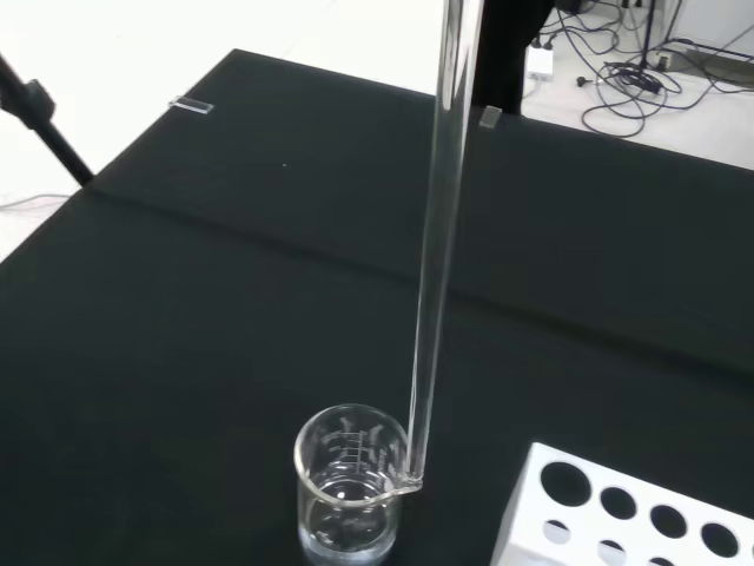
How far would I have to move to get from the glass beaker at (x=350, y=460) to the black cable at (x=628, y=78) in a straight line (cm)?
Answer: 227.2 centimeters
